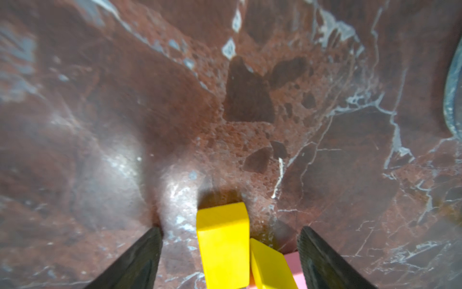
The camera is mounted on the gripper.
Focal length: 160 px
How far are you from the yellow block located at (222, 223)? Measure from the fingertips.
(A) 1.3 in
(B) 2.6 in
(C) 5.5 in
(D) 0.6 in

(D)

